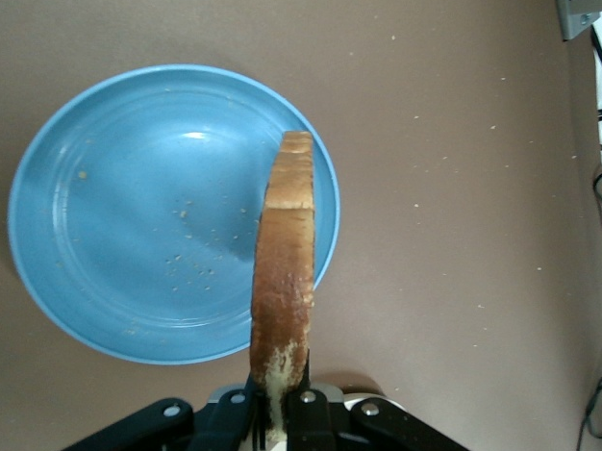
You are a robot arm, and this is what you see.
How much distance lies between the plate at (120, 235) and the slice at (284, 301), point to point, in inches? 6.6 in
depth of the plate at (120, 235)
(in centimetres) 23.8 cm
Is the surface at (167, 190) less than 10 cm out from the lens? no
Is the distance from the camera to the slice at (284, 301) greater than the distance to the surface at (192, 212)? no
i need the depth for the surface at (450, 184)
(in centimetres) 34.4 cm
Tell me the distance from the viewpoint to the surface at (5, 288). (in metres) 0.229 m
